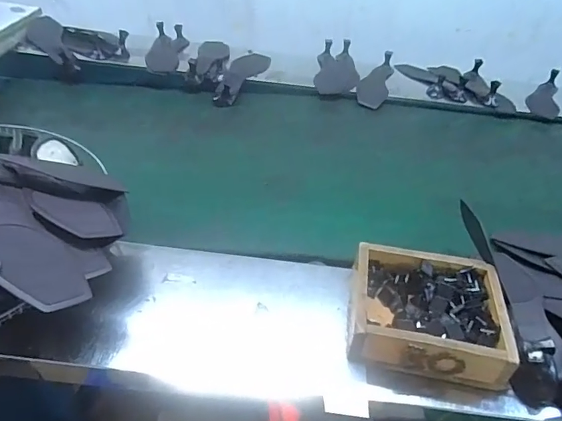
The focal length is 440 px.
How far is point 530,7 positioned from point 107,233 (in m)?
1.983

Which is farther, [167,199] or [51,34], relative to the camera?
[51,34]

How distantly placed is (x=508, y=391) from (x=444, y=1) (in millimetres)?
1806

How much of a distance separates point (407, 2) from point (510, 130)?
1.115 meters

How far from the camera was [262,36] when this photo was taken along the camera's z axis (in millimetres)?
1967

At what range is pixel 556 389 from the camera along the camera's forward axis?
509mm

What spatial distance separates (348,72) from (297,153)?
396 millimetres

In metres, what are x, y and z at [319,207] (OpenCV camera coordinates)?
(0.070, -0.005, 0.803)

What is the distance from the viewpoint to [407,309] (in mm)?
564

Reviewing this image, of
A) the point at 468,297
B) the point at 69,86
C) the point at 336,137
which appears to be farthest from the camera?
the point at 69,86

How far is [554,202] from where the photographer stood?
824 millimetres

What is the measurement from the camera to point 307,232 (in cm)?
74.9

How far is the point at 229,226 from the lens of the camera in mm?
743

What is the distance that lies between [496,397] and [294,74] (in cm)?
89.6

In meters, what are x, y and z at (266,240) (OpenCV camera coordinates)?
(-0.023, 0.049, 0.717)

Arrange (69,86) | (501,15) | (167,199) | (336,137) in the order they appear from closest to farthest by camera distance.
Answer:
(167,199), (336,137), (69,86), (501,15)

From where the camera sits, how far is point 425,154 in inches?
37.68

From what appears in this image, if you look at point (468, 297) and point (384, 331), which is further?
point (468, 297)

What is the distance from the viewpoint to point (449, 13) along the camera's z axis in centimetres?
190.2

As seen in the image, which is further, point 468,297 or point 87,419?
point 87,419

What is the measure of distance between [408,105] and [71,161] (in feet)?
2.552

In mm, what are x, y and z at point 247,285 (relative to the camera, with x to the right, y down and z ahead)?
(-46, 102, 601)

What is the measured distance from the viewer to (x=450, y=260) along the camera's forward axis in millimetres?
587
